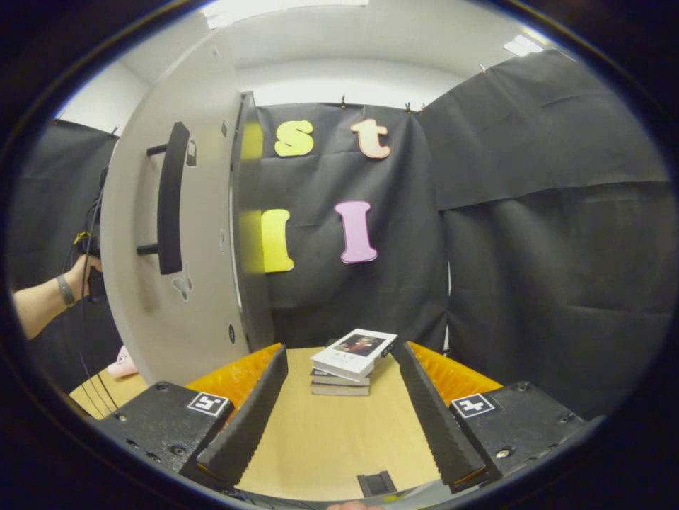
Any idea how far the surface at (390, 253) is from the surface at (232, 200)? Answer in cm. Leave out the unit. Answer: 86.5
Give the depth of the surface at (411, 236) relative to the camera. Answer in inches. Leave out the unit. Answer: 45.3
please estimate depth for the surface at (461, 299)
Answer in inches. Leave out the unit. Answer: 40.8
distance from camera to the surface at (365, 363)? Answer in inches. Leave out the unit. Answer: 25.7
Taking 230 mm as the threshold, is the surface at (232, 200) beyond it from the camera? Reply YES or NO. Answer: YES
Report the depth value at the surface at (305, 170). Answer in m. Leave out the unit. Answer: 1.097
